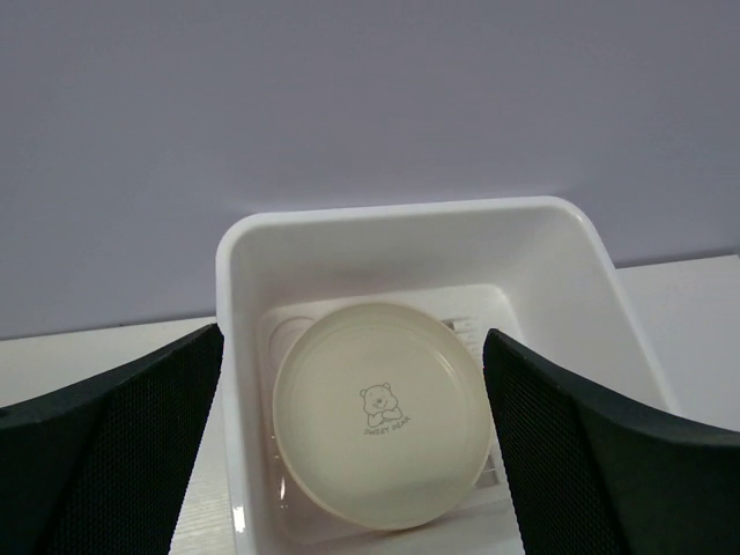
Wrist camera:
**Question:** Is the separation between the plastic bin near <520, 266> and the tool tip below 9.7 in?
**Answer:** No

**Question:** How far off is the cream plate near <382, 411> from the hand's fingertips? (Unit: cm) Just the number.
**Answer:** 29.6

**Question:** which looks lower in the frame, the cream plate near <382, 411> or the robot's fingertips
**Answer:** The cream plate near <382, 411>

